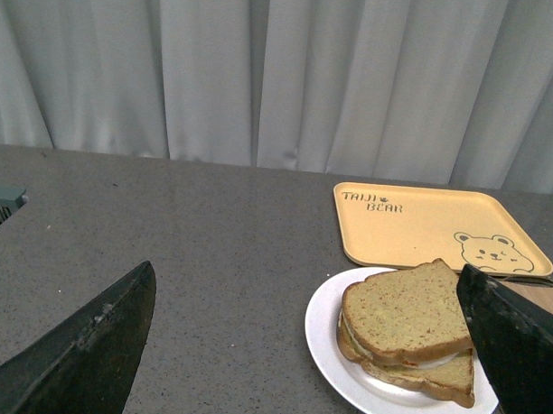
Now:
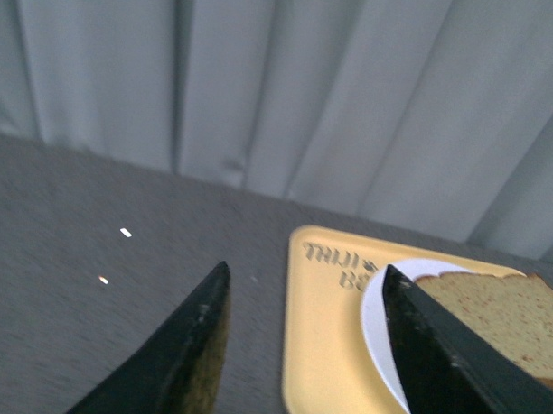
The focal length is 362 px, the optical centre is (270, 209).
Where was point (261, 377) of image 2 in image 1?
[331, 248]
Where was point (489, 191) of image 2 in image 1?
[453, 145]
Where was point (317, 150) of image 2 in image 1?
[340, 136]
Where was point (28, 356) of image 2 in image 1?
[217, 246]
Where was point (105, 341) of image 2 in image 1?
[249, 239]
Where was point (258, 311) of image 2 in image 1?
[323, 224]
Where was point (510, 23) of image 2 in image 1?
[436, 47]
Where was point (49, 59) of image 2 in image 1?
[178, 109]
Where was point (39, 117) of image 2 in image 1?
[169, 144]
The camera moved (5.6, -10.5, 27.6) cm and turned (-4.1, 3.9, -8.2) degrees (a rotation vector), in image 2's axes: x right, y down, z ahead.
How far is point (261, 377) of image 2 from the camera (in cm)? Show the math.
In image 1: (331, 248)
Lens distortion: small
Corrected for the turn = (331, 248) rotated by (4.1, -3.9, 8.2) degrees = (301, 228)
Shift in y = 228 − 377 = -149 px
Pixels from centre = 228 − 209 = 19 px
Depth = (focal length × move down − pixels from centre × move ahead) ÷ shift = (362 × (-10.5) − 19 × 27.6) ÷ (-149) = (-3801 − 524.4) ÷ (-149) = -4325.4 ÷ (-149) = 29.0 cm
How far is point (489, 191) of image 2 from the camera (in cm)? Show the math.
In image 1: (453, 145)
Lens distortion: small
Corrected for the turn = (453, 145) rotated by (4.1, -3.9, 8.2) degrees = (434, 145)
Shift in x = 434 − 489 = -55 px
Pixels from centre = 434 − 270 = 164 px
Depth = (focal length × move right − pixels from centre × move ahead) ÷ shift = (362 × 5.6 − 164 × 27.6) ÷ (-55) = (2027.2 − 4526.4) ÷ (-55) = -2499.2 ÷ (-55) = 45.4 cm
